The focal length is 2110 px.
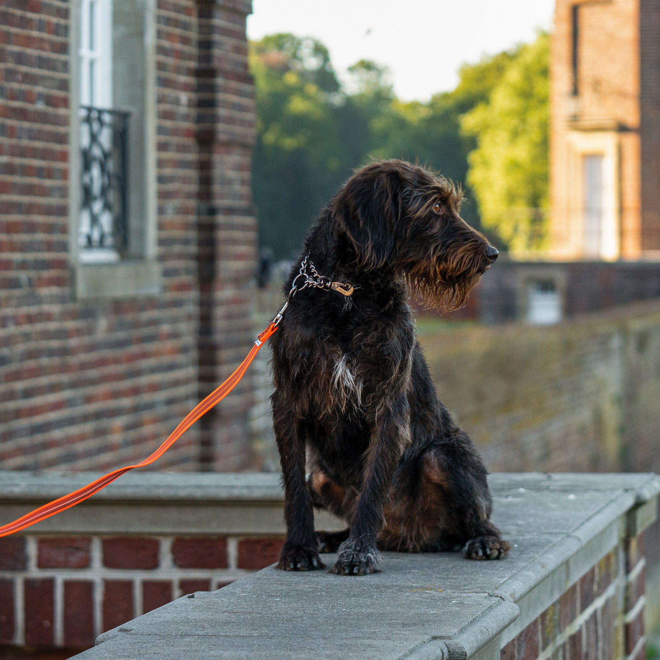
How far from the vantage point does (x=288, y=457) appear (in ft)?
20.7

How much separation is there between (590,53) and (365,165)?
2289 inches

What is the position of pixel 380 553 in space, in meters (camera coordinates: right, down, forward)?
(0.16, 0.70, 6.61)

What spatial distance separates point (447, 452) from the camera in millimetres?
6574

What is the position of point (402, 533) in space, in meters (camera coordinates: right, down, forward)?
(0.23, 0.65, 6.78)

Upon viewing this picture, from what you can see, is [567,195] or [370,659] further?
[567,195]

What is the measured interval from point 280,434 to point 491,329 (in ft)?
57.8

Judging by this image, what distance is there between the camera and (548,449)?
25929 millimetres

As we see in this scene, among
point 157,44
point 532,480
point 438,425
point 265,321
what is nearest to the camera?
point 438,425

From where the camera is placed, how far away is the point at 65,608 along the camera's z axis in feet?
23.9

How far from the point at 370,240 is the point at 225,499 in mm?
1433

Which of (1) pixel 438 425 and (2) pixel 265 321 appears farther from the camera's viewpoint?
(2) pixel 265 321

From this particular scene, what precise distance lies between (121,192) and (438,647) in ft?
30.8

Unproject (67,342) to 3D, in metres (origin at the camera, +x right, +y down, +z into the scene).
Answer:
(-1.53, 0.07, 12.22)

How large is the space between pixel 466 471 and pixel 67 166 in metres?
6.05

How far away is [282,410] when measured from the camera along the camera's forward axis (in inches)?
249

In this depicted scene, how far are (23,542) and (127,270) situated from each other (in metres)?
5.95

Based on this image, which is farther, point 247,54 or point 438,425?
point 247,54

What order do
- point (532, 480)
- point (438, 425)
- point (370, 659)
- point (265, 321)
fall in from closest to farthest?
point (370, 659) → point (438, 425) → point (532, 480) → point (265, 321)

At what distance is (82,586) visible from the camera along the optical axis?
23.9 feet

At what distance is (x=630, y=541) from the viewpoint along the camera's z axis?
7.99m

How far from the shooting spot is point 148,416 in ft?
45.3

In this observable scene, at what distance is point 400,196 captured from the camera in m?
6.22
